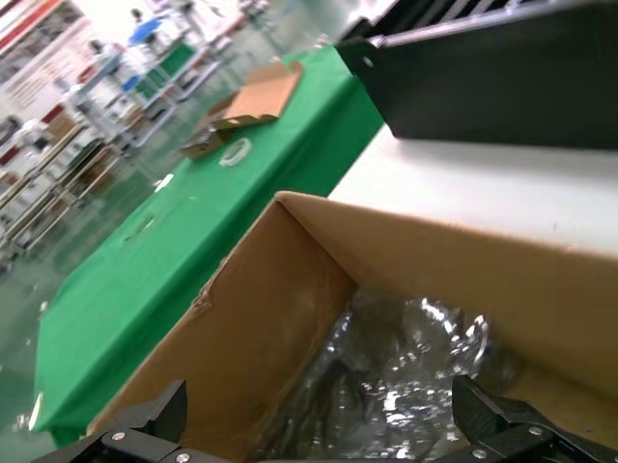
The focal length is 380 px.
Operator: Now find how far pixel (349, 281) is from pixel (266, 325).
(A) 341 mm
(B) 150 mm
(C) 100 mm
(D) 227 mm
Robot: C
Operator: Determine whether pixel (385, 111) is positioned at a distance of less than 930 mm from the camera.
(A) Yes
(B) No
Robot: A
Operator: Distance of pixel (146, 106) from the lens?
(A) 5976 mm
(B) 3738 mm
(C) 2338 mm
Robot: A
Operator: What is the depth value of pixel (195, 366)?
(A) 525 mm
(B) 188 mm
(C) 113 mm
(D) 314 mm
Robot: D
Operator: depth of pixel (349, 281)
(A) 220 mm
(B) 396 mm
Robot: B
